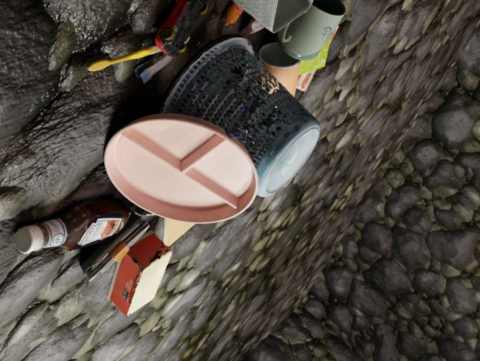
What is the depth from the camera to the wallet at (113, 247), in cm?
102.7
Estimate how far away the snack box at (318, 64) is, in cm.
121.9
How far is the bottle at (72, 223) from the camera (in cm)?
90.9
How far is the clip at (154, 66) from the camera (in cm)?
83.3
